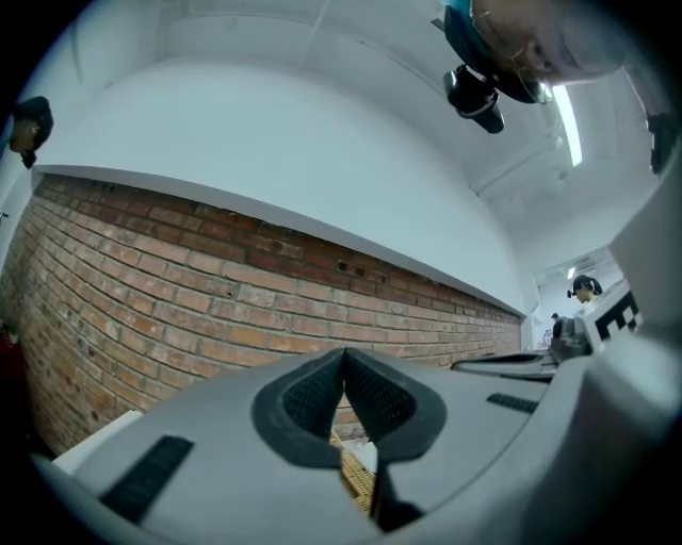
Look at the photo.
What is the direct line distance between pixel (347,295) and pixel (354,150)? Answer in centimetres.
about 61.1 centimetres
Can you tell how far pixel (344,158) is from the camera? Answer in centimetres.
about 55.9 centimetres
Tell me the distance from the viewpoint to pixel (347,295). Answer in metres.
about 0.559 metres
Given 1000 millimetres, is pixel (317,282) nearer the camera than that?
yes
